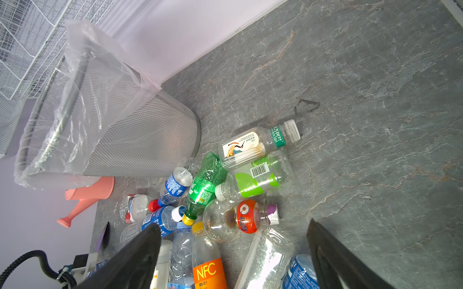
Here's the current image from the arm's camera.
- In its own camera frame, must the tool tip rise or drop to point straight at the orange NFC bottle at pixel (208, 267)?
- Down
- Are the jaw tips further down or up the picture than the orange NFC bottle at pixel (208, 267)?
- Up
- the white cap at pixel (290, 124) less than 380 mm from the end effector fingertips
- Yes
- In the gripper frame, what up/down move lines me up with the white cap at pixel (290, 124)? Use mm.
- 26 mm down
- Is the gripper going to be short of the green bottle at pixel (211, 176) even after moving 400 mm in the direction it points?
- No
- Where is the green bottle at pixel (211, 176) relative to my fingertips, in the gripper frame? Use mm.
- 46 mm to the left, then 140 mm down, then 223 mm forward
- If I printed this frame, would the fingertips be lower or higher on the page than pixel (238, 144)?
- Lower
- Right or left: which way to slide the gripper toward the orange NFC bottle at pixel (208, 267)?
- Left
